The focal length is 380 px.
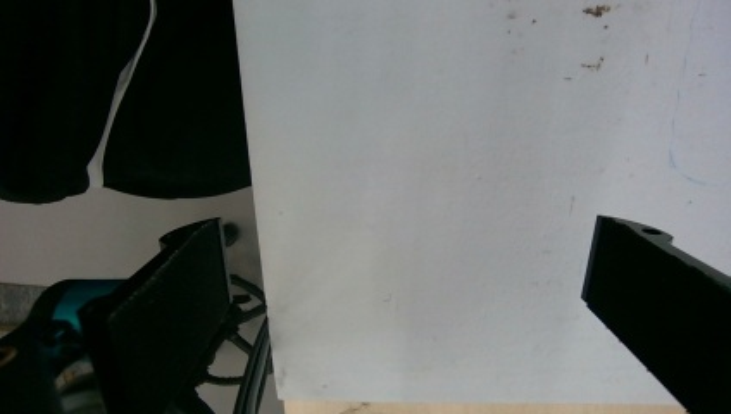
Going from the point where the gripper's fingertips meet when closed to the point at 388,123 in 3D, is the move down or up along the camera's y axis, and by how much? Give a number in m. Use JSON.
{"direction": "up", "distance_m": 0.068}

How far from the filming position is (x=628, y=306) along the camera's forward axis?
82 millimetres

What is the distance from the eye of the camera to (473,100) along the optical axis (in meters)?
0.257

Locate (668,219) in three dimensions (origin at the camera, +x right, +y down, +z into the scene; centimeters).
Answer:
(22.6, 0.9, 27.6)

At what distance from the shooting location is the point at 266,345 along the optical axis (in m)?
0.328

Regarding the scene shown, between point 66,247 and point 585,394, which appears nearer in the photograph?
point 585,394

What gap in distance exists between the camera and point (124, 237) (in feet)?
3.362

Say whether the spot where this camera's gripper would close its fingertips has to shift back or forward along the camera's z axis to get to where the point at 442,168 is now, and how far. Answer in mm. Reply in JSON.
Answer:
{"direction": "forward", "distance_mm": 159}

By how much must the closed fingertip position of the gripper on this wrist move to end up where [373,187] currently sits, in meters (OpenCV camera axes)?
(-0.002, -0.024, 0.165)

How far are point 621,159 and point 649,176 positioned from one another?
1.00 inches

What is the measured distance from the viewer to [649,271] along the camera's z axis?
0.076 metres

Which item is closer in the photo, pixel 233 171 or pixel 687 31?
pixel 687 31

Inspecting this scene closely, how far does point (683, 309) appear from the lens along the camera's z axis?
6.8 cm

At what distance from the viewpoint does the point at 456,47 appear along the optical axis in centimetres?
24.9

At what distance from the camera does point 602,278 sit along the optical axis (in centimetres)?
9.0

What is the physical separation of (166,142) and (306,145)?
0.179 m

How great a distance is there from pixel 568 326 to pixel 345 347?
18.4cm

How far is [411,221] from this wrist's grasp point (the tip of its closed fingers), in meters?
0.173

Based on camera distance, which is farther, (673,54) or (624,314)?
(673,54)

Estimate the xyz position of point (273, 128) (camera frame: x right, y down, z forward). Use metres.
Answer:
(-0.065, -0.057, 0.268)

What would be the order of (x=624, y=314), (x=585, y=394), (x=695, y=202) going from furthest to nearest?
(x=585, y=394) > (x=695, y=202) > (x=624, y=314)

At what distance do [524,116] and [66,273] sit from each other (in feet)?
4.217

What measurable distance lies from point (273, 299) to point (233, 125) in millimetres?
177

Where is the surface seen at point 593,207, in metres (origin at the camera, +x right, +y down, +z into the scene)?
(0.170, 0.000, 0.275)

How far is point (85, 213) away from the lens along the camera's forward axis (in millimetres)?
1008

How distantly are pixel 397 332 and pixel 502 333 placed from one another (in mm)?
86

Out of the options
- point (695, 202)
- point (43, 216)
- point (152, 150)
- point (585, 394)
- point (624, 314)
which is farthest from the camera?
point (43, 216)
